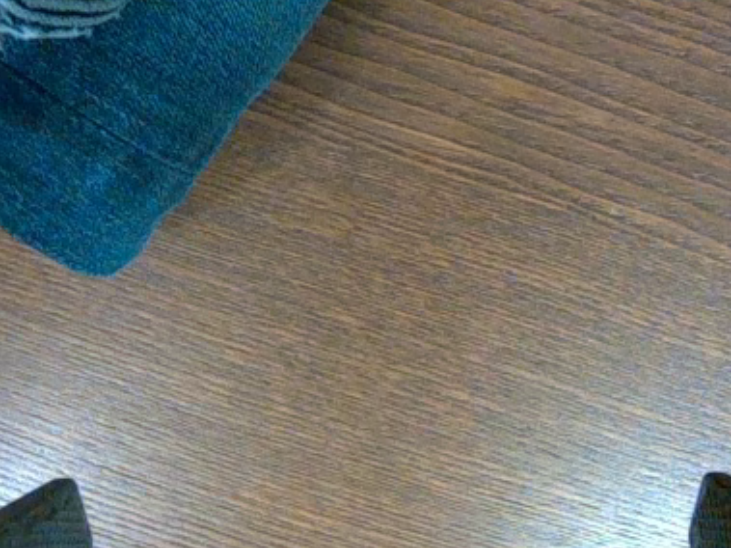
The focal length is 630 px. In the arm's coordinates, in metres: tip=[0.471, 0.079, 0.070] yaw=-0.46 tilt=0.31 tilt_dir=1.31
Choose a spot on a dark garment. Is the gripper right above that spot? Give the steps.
Dark garment: at (147, 29)
Spot straight below the gripper: (410, 369)
Error right in the image: about -0.045 m
Error up in the image: about 0.075 m
Image right, in the arm's axes = (cos(yaw), sin(yaw)) = (cos(-0.46), sin(-0.46)) = (0.896, -0.444)
Image up, in the arm's axes = (-sin(yaw), cos(yaw)) = (0.444, 0.896)
Move = error right * image right + error up * image up = -0.045 * (0.896, -0.444) + 0.075 * (0.444, 0.896) = (-0.007, 0.087) m
Target = tip + move = (0.471, 0.079) + (-0.007, 0.087) = (0.464, 0.166) m
Length of the move = sqrt((-0.007)^2 + 0.087^2) = 0.087 m
Lined up (within 0.02 m)? 0.087 >= 0.02, so no
